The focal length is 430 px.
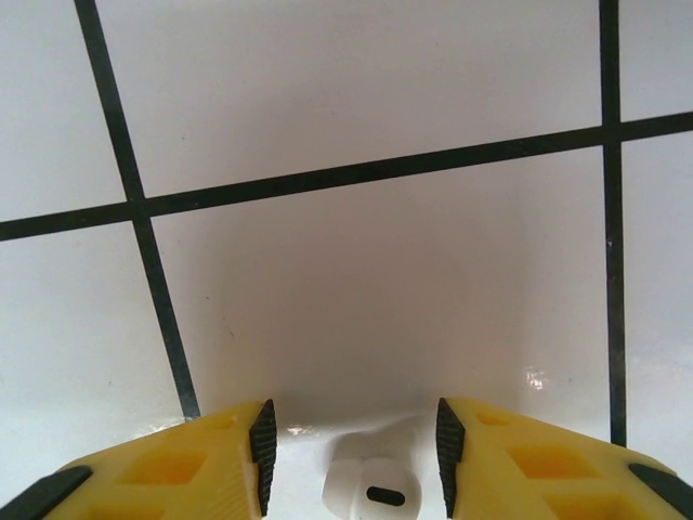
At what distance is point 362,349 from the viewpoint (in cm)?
9.7

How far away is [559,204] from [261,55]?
0.225 ft

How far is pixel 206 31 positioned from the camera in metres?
0.08

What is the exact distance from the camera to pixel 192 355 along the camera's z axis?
9.6 centimetres

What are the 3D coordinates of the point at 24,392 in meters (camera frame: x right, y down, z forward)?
(-0.074, 0.029, 0.097)

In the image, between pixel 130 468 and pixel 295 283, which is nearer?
pixel 130 468

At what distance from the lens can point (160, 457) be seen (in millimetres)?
70

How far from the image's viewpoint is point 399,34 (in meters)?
0.08

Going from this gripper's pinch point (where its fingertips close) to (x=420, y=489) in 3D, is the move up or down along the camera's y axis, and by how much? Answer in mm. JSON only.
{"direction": "down", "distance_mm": 21}

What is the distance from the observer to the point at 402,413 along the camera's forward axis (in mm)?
100

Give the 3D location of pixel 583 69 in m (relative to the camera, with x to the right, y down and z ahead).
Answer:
(0.048, -0.039, 0.085)

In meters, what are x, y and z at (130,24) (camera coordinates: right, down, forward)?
(-0.042, -0.046, 0.082)

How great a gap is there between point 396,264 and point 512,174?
0.03 metres

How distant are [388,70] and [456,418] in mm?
68

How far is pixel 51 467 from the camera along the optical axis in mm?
102

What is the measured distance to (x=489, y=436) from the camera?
0.233 feet

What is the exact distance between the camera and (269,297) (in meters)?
0.09

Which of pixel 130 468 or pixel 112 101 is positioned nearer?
pixel 130 468

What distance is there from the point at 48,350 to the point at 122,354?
0.02 metres

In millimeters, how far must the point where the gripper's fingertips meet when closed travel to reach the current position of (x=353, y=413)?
7

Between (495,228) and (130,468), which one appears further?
(495,228)

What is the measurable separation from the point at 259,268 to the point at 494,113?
0.06m

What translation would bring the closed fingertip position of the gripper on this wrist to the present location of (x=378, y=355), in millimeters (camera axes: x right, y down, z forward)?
(5, -14, 4)

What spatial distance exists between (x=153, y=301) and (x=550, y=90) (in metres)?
0.10

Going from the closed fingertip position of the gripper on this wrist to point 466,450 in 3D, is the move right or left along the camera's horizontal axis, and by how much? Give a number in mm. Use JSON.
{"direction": "right", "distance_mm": 18}
